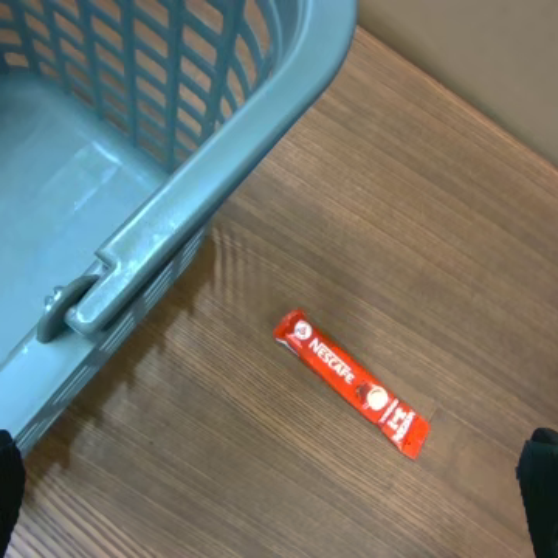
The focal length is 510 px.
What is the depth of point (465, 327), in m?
0.46
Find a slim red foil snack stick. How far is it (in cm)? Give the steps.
Pixel: (405, 427)
Opposite edges: (282, 319), (423, 444)
Span in the image = √((423 - 282)² + (444 - 319)²) = 188 px
True span ≈ 15.7 cm
Distance = focal length × true span / span in the image = 510 × 15.7 / 188 = 42.6 cm
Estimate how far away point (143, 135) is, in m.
0.40
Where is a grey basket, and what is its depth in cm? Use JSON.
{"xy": [10, 130], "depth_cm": 41.6}
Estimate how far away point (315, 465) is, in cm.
40.8
